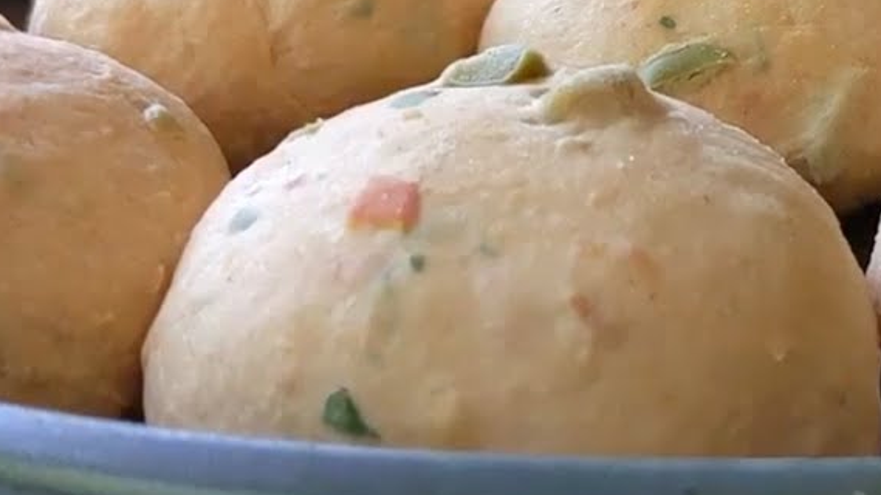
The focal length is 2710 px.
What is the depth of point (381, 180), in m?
0.275
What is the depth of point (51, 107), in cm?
30.3
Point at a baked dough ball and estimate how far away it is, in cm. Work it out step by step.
Location: (524, 285)
Endpoints: (180, 274), (863, 291)
Apparent size = √((863 - 180)² + (291 - 274)²) = 683 px
Actual size ≈ 6.8 cm
Distance from the camera = focal length × actual size / apparent size = 2710 × 6.8 / 683 = 27.0 cm
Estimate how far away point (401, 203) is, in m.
0.271
